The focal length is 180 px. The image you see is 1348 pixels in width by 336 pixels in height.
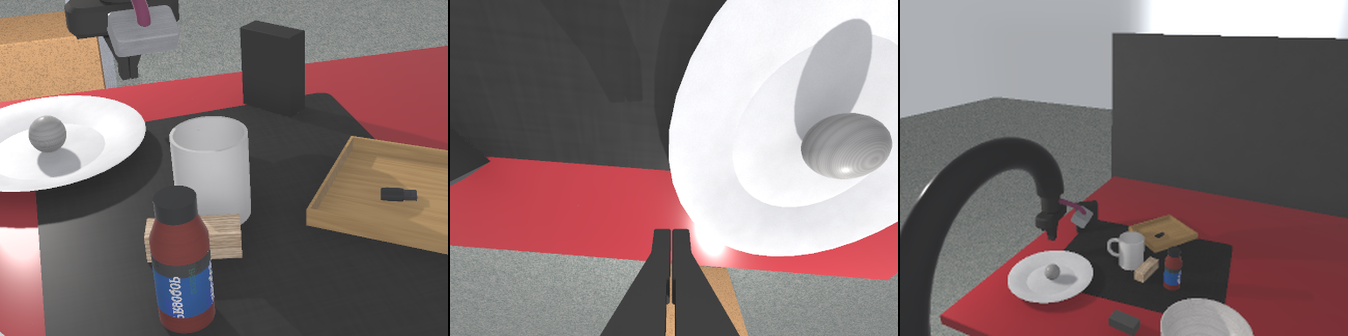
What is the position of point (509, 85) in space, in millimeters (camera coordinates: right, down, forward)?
(-99, -50, 107)

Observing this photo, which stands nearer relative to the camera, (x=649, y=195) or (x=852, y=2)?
(x=852, y=2)

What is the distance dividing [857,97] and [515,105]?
219 millimetres

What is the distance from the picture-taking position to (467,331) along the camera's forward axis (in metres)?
1.487

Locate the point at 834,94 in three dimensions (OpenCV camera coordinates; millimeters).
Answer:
(102, -47, 113)

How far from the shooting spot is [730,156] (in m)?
0.130

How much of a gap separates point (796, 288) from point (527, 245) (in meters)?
1.846

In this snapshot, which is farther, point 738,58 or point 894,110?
point 894,110

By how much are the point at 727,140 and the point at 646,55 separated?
0.073 meters

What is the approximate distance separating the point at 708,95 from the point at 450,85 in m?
0.153

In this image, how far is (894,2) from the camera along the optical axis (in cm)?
8.9

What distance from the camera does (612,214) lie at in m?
0.160

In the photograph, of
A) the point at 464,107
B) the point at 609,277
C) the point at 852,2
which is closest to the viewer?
the point at 852,2

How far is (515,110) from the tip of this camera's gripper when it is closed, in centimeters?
12.8

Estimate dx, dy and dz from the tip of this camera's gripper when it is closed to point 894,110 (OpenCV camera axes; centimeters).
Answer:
(15.0, -8.0, 2.0)

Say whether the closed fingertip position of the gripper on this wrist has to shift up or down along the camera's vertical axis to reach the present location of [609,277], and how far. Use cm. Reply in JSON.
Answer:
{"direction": "down", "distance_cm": 71.3}

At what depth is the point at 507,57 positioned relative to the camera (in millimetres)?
100

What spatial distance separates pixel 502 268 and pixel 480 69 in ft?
5.200

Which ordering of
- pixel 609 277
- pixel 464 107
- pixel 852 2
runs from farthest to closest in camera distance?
1. pixel 609 277
2. pixel 464 107
3. pixel 852 2

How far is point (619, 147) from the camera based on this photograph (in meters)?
0.129

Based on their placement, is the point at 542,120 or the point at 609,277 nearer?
the point at 542,120

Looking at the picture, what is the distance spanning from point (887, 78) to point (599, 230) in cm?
24.1

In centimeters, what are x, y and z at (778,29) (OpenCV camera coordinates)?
(5.3, -7.1, 9.1)

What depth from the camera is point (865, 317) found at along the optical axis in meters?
1.676

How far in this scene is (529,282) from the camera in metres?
1.207

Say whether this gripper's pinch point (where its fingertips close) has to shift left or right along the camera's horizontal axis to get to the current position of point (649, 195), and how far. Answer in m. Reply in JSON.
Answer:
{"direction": "left", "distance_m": 0.019}

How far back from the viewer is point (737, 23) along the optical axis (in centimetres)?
8.4
